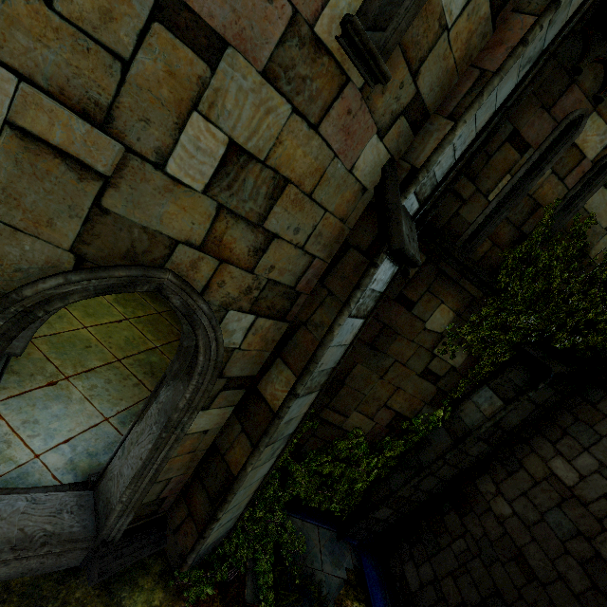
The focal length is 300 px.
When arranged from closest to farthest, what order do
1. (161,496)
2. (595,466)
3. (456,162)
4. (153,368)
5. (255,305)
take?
(255,305)
(456,162)
(161,496)
(595,466)
(153,368)

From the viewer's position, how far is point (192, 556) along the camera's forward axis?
403 cm

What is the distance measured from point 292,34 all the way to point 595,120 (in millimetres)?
5172

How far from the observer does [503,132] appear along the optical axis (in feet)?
14.7

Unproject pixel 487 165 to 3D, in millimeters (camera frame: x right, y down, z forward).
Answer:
(2811, -2114, 4648)

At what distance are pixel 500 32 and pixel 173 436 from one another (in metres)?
5.27

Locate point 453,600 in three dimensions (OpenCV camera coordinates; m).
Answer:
(2.42, 4.79, 4.89)

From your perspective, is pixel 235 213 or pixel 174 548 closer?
pixel 235 213

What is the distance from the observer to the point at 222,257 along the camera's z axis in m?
2.63

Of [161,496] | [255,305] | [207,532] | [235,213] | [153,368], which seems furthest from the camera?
[153,368]

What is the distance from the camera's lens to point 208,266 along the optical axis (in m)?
2.61

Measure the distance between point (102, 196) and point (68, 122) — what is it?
1.43 ft

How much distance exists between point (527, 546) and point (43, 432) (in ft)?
25.0

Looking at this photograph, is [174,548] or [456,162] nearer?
[456,162]

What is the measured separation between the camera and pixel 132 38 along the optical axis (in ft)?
5.79

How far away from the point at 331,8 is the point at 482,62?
175cm

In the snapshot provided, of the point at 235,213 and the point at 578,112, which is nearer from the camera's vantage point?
the point at 235,213

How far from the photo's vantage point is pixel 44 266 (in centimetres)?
212

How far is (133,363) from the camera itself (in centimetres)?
688

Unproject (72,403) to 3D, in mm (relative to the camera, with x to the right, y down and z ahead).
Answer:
(-4066, 1762, 5344)

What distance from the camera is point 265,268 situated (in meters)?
2.95

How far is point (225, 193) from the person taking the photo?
7.75 feet

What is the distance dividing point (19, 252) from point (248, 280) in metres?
1.63
